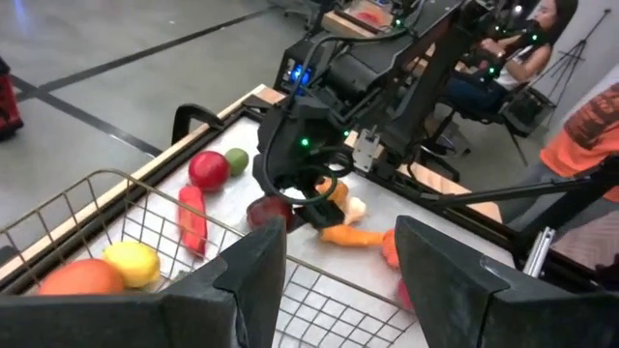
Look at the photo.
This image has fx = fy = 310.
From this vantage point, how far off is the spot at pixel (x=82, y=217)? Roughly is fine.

0.4 m

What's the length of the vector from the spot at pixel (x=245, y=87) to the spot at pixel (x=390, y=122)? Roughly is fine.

2.2 m

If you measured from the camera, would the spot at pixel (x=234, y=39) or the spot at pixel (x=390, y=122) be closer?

the spot at pixel (x=390, y=122)

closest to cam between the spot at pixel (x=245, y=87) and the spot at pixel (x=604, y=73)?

the spot at pixel (x=245, y=87)

